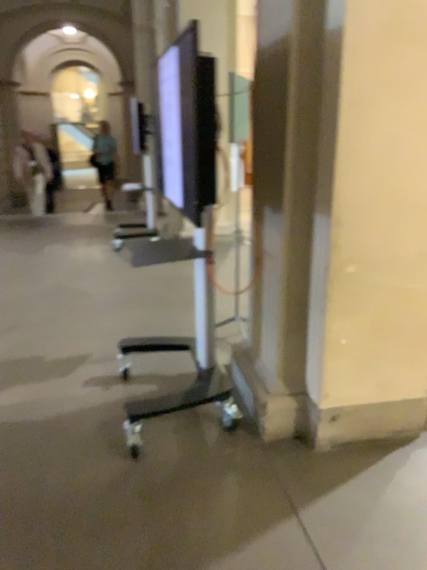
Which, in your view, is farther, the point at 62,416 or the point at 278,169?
the point at 62,416

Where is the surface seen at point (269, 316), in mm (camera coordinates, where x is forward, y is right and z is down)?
(2408, 283, 187)

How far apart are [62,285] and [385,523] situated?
3731 millimetres

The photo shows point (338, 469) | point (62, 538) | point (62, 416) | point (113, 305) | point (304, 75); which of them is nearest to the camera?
point (62, 538)

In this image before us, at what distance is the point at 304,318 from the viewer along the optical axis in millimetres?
2322

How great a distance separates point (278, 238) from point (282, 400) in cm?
81

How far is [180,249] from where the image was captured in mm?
2758

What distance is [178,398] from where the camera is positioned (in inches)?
95.4

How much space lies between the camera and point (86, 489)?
206cm

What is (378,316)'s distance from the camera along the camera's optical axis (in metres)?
2.21

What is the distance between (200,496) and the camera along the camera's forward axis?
2025 millimetres

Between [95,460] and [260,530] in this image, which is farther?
[95,460]

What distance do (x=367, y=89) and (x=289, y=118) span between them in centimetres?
33

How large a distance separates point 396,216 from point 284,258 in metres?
0.52

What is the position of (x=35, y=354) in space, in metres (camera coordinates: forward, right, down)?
(3.34, -1.23, 0.52)

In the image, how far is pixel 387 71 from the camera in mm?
1894

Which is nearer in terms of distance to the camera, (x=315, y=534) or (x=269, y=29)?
(x=315, y=534)

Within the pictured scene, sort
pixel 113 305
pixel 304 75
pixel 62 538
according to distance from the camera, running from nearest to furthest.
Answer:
pixel 62 538 < pixel 304 75 < pixel 113 305

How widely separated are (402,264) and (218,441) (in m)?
1.22

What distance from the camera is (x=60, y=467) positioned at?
7.23 feet

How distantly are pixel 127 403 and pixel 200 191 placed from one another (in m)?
1.30

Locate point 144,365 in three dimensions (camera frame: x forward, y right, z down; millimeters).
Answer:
(3201, -453, 574)

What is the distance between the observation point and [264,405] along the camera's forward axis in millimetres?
2424
